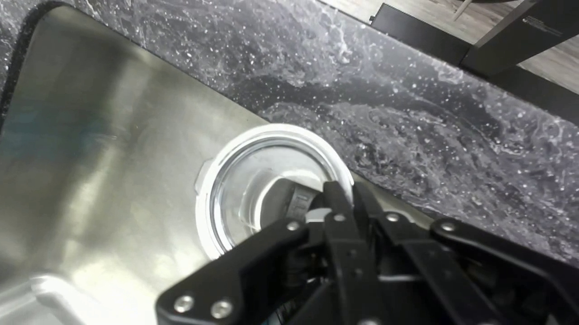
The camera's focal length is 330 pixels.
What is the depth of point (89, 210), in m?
0.460
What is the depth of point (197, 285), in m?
0.090
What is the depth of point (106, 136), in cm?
43.1
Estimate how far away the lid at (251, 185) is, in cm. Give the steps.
Actual span ≈ 8.6 cm
Opposite edges: (195, 208), (335, 152)
Span in pixels = √((335 − 195)² + (208 − 152)²) = 151 px
Distance = focal length × actual span ÷ span in pixels = 330 × 8.6 ÷ 151 = 18.8 cm
